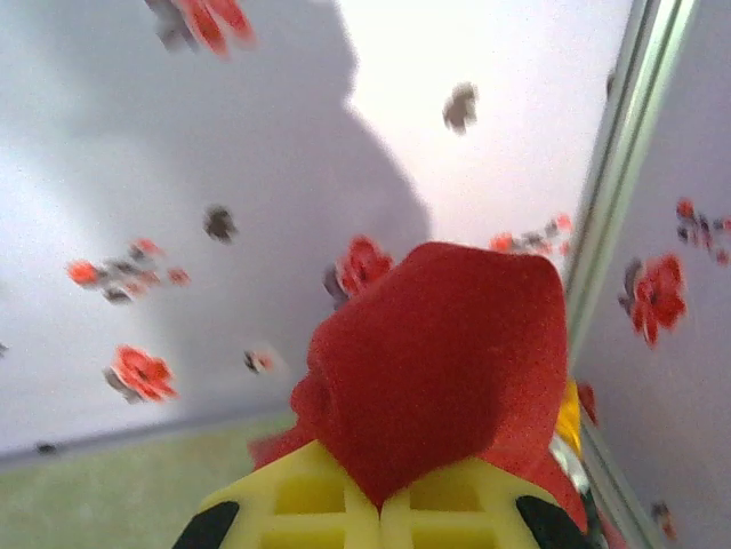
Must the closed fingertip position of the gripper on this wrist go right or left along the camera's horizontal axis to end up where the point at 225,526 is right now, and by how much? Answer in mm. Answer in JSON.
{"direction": "left", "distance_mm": 21}

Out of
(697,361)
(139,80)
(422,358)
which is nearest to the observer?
(422,358)

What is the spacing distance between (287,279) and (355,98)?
0.224 m

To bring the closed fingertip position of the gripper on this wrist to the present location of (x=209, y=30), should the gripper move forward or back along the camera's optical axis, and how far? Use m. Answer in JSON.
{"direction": "forward", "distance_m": 0.257}

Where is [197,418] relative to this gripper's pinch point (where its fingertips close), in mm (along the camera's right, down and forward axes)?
(-262, 179, 577)

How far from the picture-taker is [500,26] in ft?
1.242

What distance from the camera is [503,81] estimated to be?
1.346 feet

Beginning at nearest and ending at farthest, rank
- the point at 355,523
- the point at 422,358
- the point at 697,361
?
the point at 355,523
the point at 422,358
the point at 697,361

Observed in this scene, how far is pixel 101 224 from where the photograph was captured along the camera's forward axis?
0.446 metres

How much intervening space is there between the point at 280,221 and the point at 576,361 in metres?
0.494

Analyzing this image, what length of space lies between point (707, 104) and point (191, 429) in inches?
28.46

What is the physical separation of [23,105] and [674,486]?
0.750 m

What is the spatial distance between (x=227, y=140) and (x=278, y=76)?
0.250ft

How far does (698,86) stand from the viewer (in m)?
0.372

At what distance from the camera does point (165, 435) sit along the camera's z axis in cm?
65.7

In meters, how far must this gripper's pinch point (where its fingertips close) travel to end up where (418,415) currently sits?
0.020

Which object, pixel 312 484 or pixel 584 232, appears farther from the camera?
pixel 584 232

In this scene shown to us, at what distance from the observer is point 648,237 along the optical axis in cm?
46.8

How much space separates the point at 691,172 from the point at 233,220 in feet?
1.440

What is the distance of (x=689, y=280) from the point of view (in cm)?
42.2

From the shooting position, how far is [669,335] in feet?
1.518

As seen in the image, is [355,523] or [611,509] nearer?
[355,523]

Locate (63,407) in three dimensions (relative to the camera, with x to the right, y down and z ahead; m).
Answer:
(-0.426, 0.185, 0.614)

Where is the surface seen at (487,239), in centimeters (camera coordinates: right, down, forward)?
(14.2, -4.3, 53.3)

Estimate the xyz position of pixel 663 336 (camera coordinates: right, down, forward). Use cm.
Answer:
(31.6, 6.6, 47.3)

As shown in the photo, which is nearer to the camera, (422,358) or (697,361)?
(422,358)

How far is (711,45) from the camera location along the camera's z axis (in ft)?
1.166
